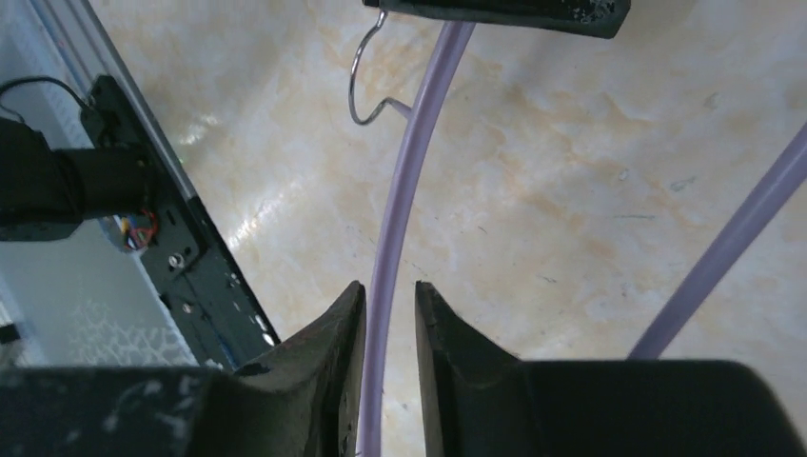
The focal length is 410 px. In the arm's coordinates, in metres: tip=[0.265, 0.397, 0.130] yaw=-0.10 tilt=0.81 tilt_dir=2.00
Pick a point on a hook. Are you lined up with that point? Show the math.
Hook: pixel (399, 105)
Spot straight below the gripper: (482, 233)
Gap right in the picture ~ -0.056 m
Gap up in the picture ~ 0.077 m
Picture right, in the arm's axes = (cos(yaw), sin(yaw)) = (cos(-0.10), sin(-0.10)) = (0.995, -0.100)
Picture up, in the arm's axes = (-sin(yaw), cos(yaw)) = (0.100, 0.995)
Move = gap right * picture right + gap up * picture up = -0.056 * (0.995, -0.100) + 0.077 * (0.100, 0.995) = (-0.048, 0.082) m
New position = tip + move = (0.265, 0.397) + (-0.048, 0.082) = (0.217, 0.479) m
Length of the move = sqrt((-0.048)**2 + 0.082**2) = 0.095 m
Lined up (within 0.02 m)? 0.095 >= 0.02, so no
